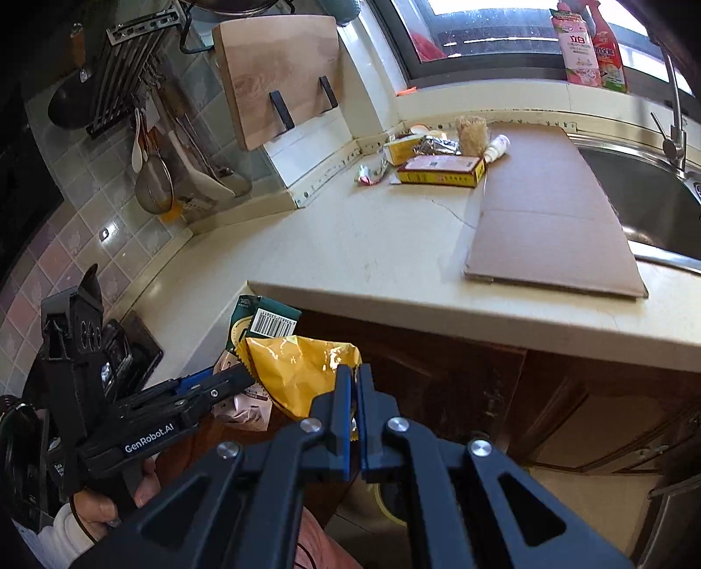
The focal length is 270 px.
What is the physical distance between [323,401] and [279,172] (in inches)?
17.61

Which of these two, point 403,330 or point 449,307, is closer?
point 449,307

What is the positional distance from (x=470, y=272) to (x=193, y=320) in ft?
1.187

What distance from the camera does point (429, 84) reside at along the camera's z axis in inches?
20.68

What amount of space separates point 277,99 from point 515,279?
42.1 cm

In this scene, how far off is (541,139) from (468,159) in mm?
207

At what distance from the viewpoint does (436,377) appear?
1.013 ft

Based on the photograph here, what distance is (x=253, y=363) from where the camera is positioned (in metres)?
0.125

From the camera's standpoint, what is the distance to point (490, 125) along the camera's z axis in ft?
1.488

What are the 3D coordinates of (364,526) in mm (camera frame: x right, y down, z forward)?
(42, 725, 634)

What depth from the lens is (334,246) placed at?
1.032 ft

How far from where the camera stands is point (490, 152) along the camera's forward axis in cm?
29.9

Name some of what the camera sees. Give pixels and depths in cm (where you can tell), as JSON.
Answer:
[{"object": "cream countertop", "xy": [373, 244], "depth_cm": 28.7}, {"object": "red-and-yellow box", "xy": [440, 171], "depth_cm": 31.1}, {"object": "window sill", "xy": [490, 94]}, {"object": "wooden cutting board", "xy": [280, 74]}, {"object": "crumpled yellow wrapper", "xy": [302, 372], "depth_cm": 12.3}, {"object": "flat cardboard sheet", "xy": [547, 210], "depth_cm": 20.7}]

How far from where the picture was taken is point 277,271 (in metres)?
0.332

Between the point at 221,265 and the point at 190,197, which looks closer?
the point at 221,265

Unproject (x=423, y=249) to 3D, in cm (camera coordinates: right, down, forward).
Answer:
(7.0, -5.0, 24.9)

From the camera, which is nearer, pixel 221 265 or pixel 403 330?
pixel 403 330

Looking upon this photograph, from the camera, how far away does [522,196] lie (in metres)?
0.235
